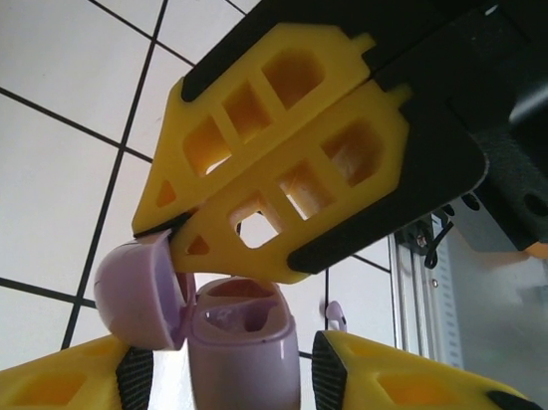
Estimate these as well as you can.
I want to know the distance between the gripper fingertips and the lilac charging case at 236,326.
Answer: 0.6in.
